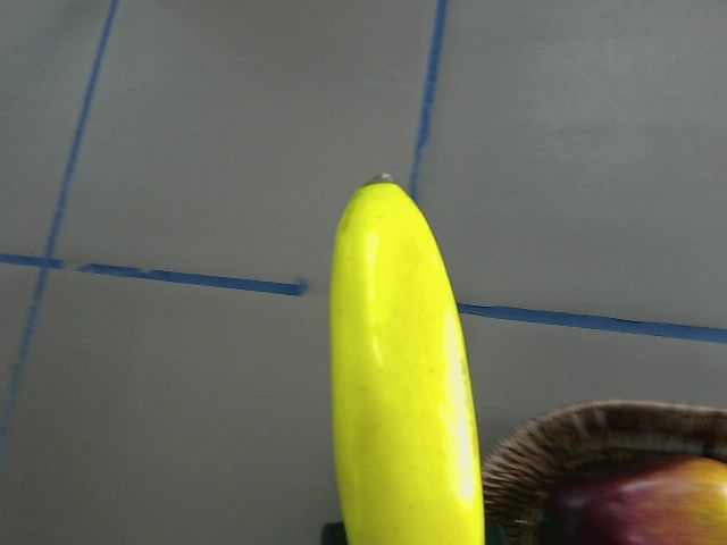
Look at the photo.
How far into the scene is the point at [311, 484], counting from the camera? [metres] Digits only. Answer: 0.426
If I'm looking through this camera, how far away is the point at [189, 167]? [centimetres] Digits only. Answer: 53.7
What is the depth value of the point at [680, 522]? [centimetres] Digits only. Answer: 29.4
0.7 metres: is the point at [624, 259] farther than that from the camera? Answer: no
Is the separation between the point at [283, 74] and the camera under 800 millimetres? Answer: yes
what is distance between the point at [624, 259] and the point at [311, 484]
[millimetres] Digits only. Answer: 301
